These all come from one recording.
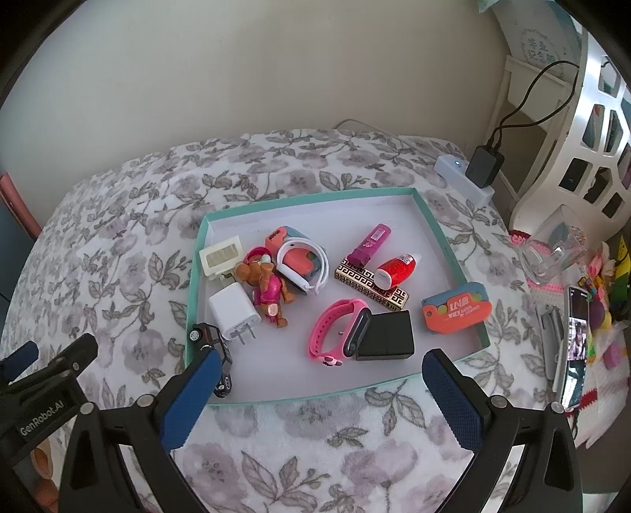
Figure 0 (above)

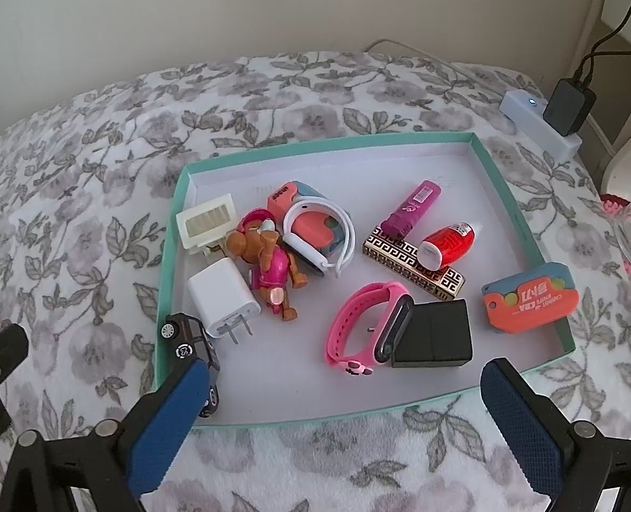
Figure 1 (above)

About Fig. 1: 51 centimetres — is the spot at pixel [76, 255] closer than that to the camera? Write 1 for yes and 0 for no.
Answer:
1
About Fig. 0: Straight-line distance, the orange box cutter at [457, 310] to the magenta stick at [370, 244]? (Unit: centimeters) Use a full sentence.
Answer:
The distance separating the orange box cutter at [457, 310] and the magenta stick at [370, 244] is roughly 11.6 centimetres.
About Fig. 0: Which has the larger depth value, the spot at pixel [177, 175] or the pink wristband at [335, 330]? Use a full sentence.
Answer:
From the camera's viewpoint, the farther of the spot at pixel [177, 175] and the pink wristband at [335, 330] is the spot at pixel [177, 175].
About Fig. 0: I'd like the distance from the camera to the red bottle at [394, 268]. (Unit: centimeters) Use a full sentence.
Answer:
In camera coordinates, the red bottle at [394, 268] has a depth of 22.8 centimetres.
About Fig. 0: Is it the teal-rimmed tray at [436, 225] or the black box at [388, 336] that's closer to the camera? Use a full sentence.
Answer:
The teal-rimmed tray at [436, 225] and the black box at [388, 336] differ in depth, and the closer of them is the black box.
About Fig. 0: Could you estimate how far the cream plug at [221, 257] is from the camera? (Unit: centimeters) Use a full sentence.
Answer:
The distance between the lens and the cream plug at [221, 257] is 25.3 centimetres.
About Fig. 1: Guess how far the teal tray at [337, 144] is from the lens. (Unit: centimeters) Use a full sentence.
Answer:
The depth of the teal tray at [337, 144] is 29.3 centimetres.
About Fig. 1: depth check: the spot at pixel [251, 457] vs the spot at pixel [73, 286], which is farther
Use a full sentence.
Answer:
Out of the spot at pixel [251, 457] and the spot at pixel [73, 286], the one further from the camera is the spot at pixel [73, 286].
